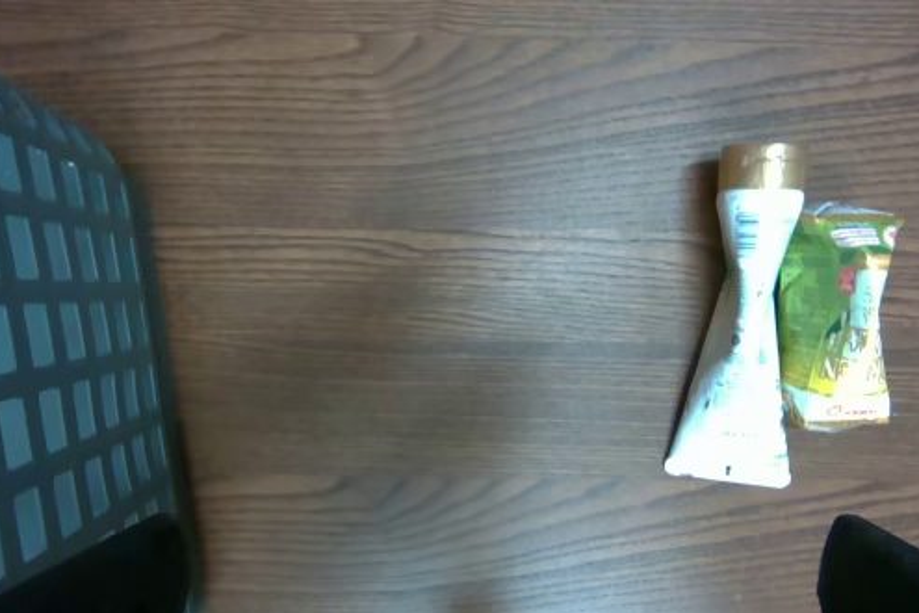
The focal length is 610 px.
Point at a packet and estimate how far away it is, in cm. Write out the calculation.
Location: (845, 234)
Edges: (830, 429), (843, 204)
Size in the image = √((843 - 830)² + (429 - 204)²) = 225 px
True size ≈ 13.2 cm
Depth = focal length × true size / size in the image = 610 × 13.2 / 225 = 35.8 cm
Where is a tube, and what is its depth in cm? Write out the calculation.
Location: (728, 439)
Edges: (727, 479), (743, 145)
Size in the image = √((743 - 727)² + (479 - 145)²) = 334 px
True size ≈ 20.4 cm
Depth = focal length × true size / size in the image = 610 × 20.4 / 334 = 37.3 cm
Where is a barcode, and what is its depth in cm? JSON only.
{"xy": [745, 220], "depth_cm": 33.9}
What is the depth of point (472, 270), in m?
0.39
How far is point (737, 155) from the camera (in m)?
0.34
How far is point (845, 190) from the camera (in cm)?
38.9
